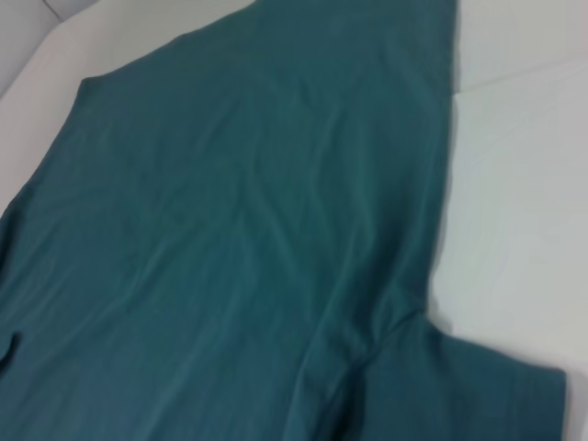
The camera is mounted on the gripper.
closest to cam between the spot at (513, 384) and the spot at (433, 141)?
spot at (513, 384)

Depth estimate for the spot at (282, 288), please. Use cm.
34.3

what depth is the spot at (558, 51) at
Use cm.
34.8

how far is the spot at (186, 246) from the spot at (117, 203) in real life
Use cm.
13.9

